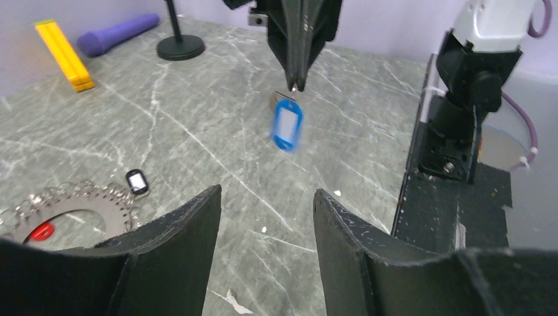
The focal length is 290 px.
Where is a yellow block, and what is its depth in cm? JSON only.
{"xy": [72, 67], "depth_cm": 51.7}
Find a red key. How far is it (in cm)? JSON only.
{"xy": [43, 232], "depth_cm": 32.4}
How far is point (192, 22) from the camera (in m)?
0.788
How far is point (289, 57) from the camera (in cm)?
19.4
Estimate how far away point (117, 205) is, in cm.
34.8
